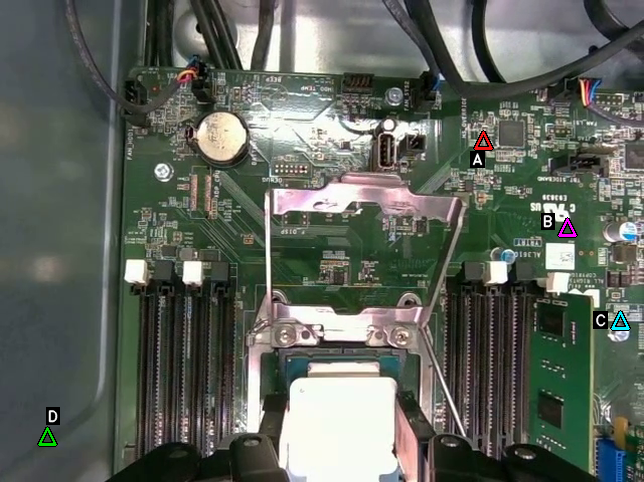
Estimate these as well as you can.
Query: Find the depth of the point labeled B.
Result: 17.2 cm
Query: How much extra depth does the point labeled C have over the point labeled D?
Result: 5.3 cm
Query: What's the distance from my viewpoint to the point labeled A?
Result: 17.1 cm
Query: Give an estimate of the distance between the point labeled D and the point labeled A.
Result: 19.2 cm
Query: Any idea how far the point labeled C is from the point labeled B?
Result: 4.7 cm
